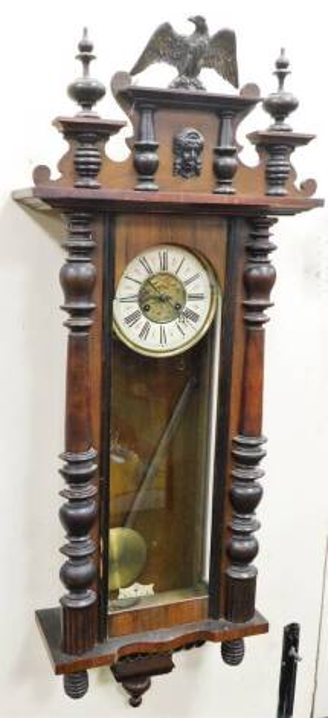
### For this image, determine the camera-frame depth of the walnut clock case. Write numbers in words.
Seven feet.

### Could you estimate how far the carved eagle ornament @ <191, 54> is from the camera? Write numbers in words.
Six feet.

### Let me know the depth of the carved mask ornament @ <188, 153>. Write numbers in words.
Six feet.

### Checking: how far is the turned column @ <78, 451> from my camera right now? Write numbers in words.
Six feet.

